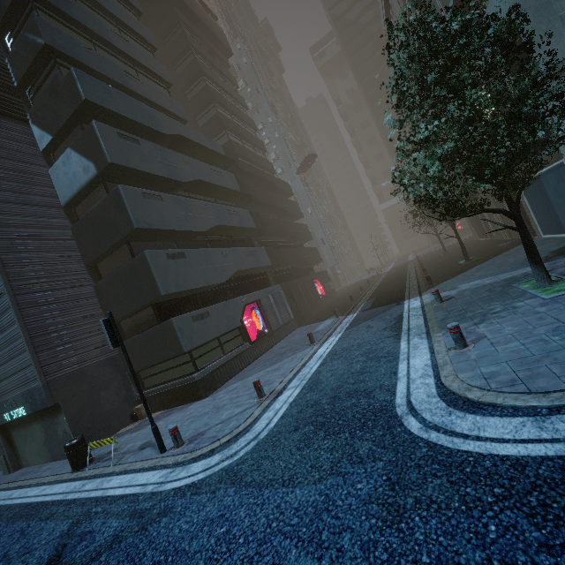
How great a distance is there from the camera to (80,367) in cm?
1163

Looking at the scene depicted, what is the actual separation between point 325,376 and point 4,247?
13032 mm

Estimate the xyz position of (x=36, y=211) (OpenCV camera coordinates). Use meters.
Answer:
(-10.85, -3.14, 12.47)

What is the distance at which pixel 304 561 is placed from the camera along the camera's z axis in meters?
2.94

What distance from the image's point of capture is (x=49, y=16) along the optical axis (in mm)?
13766

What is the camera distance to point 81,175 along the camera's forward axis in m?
12.6

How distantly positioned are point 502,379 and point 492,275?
29.3ft

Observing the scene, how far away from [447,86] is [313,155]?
38695 millimetres

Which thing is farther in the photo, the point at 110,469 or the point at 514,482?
the point at 110,469

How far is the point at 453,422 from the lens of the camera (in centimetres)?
406

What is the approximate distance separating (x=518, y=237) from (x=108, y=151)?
24.2 m

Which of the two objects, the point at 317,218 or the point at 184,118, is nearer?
the point at 184,118

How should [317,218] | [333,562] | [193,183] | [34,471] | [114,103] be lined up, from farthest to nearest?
[317,218] → [193,183] → [114,103] → [34,471] → [333,562]

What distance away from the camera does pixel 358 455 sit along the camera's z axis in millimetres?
4211

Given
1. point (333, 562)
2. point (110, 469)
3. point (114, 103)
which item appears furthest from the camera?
point (114, 103)

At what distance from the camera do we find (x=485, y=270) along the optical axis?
1320cm

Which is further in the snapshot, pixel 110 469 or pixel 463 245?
pixel 463 245

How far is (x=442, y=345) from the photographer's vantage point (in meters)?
6.83

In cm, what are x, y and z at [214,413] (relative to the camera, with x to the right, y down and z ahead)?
(-212, 412, 888)

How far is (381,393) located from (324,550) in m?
3.30

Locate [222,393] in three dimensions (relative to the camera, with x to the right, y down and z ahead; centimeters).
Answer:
(-236, 433, 1104)

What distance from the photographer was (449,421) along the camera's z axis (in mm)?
4109

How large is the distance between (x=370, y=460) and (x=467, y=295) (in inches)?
336
